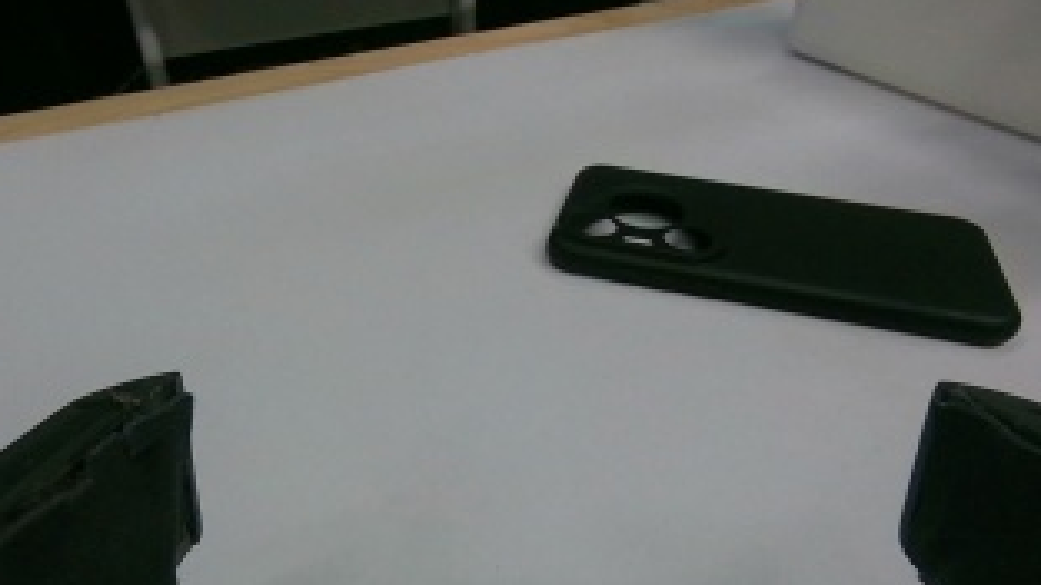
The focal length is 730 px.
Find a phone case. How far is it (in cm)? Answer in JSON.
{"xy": [783, 250], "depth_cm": 26.9}
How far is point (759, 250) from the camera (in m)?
0.268
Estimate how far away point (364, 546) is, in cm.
18.0
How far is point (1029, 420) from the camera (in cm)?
7.6
